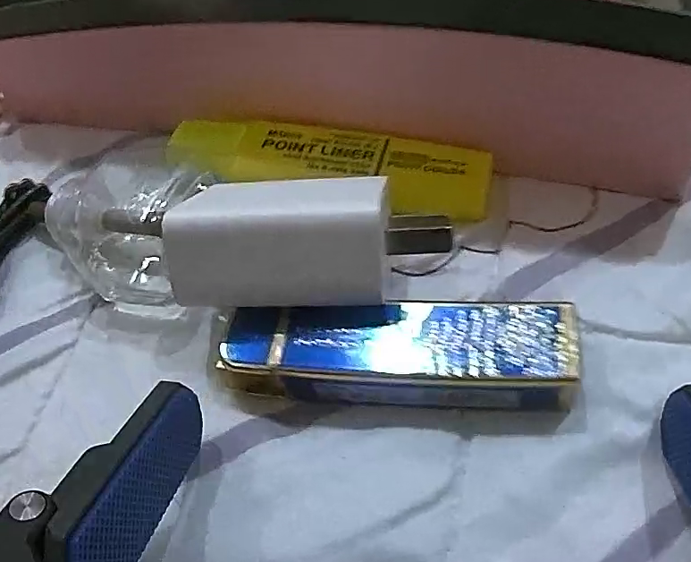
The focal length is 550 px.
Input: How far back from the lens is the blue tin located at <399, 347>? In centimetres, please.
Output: 11.2
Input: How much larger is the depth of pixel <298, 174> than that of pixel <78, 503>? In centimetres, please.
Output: 7.5
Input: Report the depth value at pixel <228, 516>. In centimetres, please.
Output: 10.7
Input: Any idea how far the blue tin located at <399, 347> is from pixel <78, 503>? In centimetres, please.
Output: 6.9
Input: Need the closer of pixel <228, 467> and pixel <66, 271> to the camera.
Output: pixel <228, 467>
